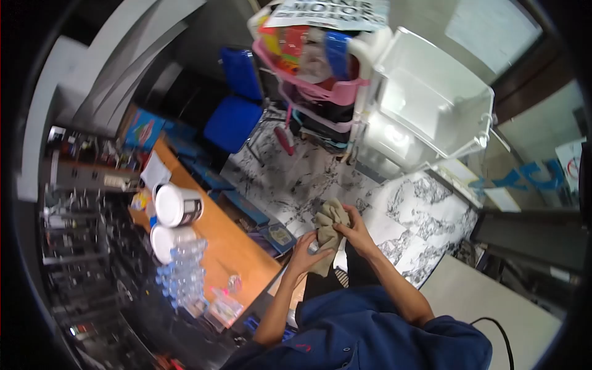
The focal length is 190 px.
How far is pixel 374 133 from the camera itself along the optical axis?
88.3cm

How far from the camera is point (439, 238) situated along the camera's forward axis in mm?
1428

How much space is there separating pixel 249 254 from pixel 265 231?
46.9 centimetres

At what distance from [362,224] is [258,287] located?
61.8 cm

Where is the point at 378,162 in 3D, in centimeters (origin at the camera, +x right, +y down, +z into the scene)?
(47.1, -15.3, 115.1)

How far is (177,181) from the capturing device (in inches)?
38.24

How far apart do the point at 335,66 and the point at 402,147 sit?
0.582 metres

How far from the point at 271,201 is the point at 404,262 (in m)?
1.339

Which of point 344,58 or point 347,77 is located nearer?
point 344,58

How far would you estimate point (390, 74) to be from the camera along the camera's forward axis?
52.9 cm

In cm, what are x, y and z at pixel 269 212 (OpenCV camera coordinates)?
(-31.9, 23.7, 171.7)

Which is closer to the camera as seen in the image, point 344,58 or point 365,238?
point 344,58

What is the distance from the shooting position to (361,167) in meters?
1.490

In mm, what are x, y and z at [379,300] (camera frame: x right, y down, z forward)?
(239, 366, 501)

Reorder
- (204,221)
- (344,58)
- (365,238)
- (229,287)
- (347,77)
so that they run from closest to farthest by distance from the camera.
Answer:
(344,58) → (347,77) → (365,238) → (229,287) → (204,221)

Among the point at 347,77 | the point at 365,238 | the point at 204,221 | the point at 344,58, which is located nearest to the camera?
the point at 344,58

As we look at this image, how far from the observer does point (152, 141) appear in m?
1.304

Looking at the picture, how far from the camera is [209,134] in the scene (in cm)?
133.3

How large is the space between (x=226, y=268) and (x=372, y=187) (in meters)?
1.247

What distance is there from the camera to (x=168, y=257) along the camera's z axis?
2.392 ft

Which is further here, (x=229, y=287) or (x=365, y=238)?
(x=229, y=287)

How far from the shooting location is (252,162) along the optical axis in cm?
173.8

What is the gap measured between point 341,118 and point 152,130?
166.0 centimetres
